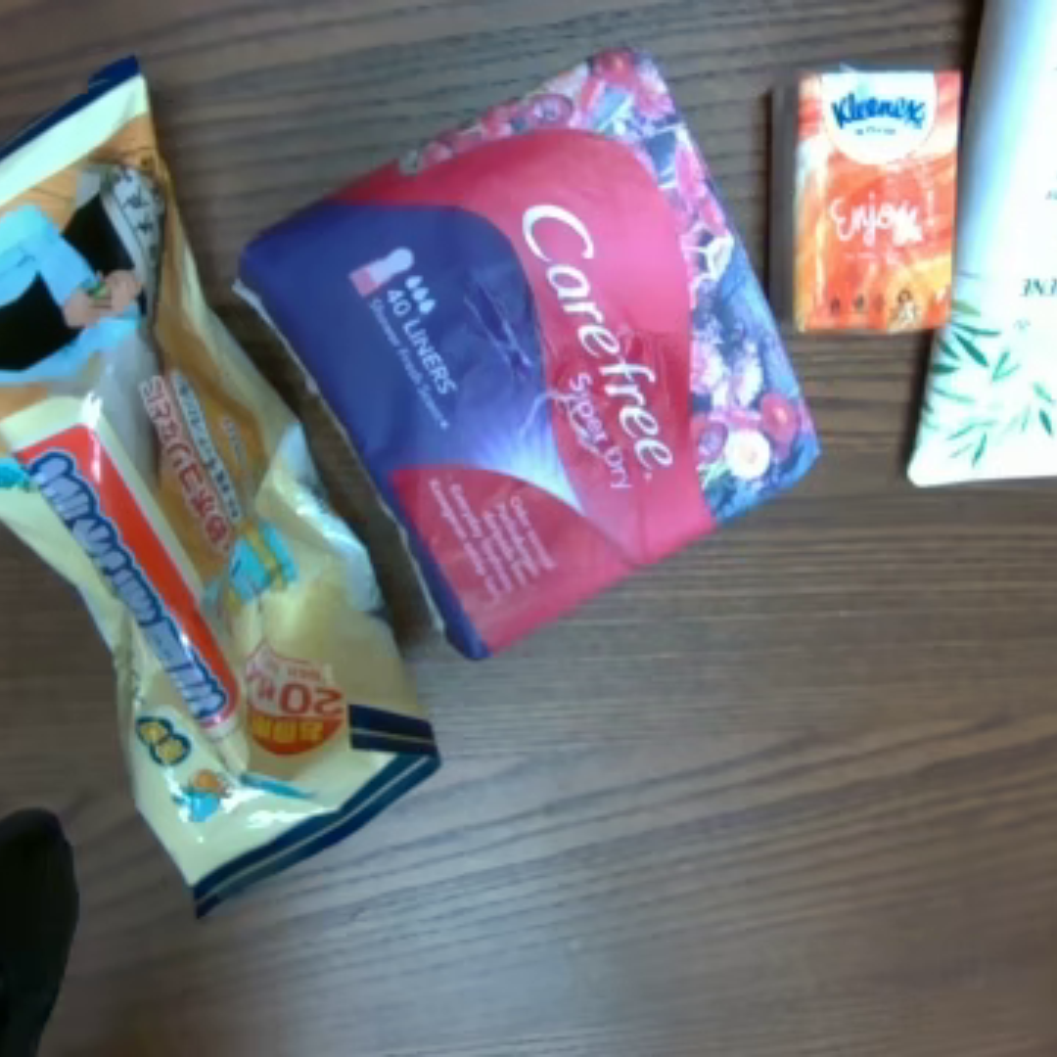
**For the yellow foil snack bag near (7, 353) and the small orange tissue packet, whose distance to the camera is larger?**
small orange tissue packet

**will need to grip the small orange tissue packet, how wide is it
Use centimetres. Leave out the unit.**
5.4

